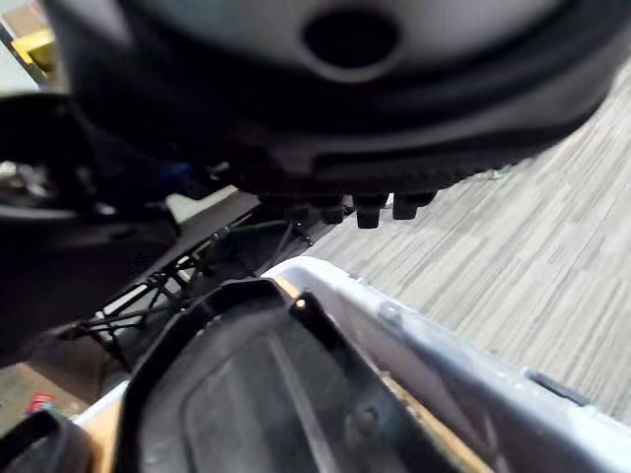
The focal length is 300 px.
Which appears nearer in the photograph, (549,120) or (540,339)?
(549,120)

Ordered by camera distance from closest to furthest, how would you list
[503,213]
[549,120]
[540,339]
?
[549,120]
[540,339]
[503,213]

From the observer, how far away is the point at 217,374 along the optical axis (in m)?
0.21

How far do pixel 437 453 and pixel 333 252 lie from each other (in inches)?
43.87

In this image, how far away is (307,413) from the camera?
0.534 feet

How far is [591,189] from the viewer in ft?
2.93

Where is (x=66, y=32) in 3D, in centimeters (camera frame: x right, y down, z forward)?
(-3.8, -3.1, 4.3)

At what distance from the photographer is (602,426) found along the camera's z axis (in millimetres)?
121

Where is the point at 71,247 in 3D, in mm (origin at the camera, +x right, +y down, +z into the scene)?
(-49, 1, 59)

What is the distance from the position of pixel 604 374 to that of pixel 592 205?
518mm

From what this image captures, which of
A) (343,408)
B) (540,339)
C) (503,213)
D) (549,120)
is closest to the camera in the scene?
(549,120)

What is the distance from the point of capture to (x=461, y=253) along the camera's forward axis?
93.7 cm

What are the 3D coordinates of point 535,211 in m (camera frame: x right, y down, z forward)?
(0.667, -0.094, 0.927)

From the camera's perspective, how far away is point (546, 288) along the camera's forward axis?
0.74 metres

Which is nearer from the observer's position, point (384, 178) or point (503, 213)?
point (384, 178)

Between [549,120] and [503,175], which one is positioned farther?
[503,175]

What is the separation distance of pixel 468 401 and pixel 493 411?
0.01 m

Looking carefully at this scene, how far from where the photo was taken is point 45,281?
0.198ft

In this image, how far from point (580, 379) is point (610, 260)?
0.33 meters

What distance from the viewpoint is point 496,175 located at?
1129 mm

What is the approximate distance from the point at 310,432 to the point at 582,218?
1.02 metres

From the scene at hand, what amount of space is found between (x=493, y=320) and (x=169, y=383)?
75.8cm

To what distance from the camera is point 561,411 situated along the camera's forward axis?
0.422 feet
